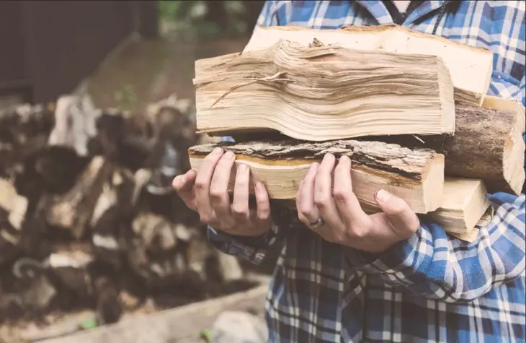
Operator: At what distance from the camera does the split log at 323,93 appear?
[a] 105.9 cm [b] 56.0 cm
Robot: a
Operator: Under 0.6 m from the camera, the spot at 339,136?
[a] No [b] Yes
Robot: a
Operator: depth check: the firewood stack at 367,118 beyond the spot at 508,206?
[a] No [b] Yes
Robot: a
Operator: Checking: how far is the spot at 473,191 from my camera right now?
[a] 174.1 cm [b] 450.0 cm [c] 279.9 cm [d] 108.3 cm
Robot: d
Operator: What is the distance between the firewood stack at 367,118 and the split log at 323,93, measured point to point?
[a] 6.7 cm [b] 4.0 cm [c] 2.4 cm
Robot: a
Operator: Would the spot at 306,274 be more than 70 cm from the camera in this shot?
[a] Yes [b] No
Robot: a
